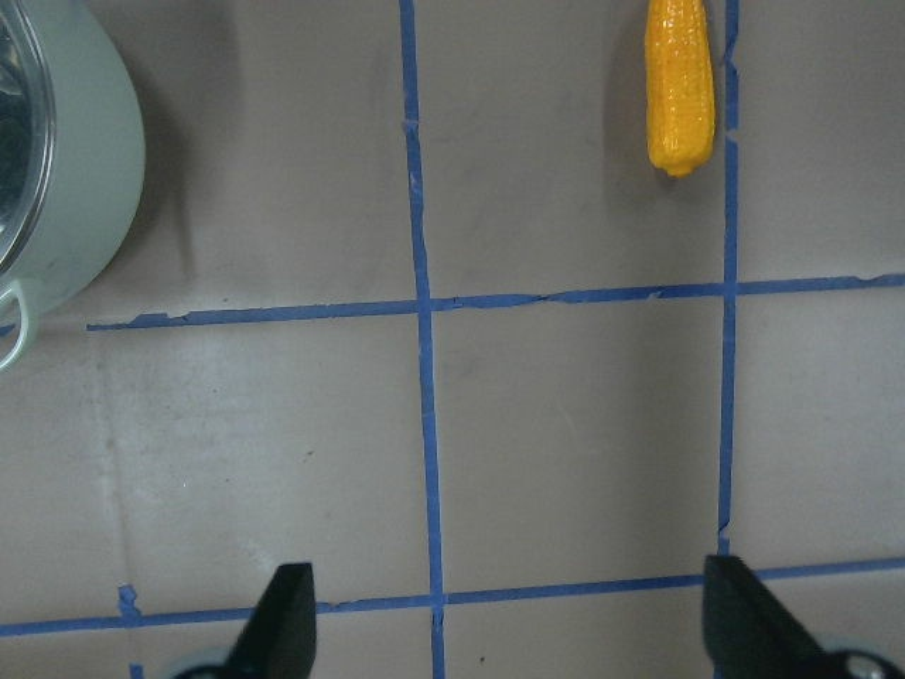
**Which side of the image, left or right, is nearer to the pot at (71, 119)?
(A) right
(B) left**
B

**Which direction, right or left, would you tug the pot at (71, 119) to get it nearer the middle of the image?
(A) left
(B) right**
B

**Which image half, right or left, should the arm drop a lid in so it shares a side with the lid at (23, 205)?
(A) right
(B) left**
B

